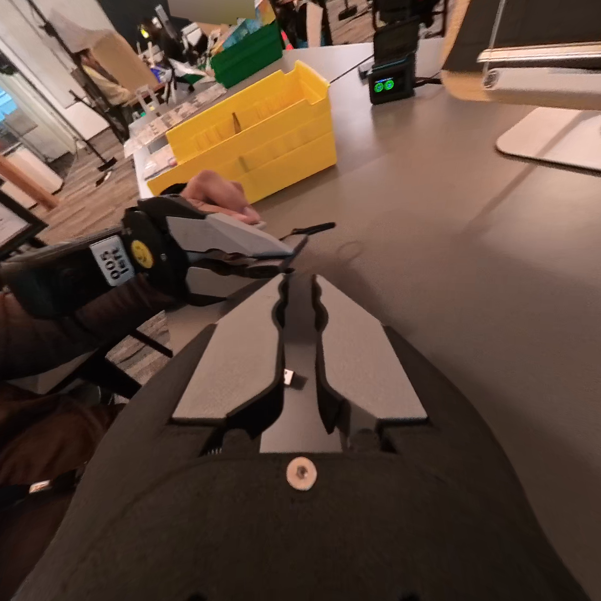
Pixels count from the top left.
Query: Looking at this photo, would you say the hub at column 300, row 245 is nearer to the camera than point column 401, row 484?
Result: No.
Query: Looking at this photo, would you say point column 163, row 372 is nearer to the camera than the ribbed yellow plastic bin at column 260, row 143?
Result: Yes.
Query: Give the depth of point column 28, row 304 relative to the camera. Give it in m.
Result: About 0.164m.
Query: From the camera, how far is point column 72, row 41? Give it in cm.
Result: About 113.0cm.
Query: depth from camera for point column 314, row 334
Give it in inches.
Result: About 9.6in.
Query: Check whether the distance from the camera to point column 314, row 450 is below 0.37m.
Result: Yes.
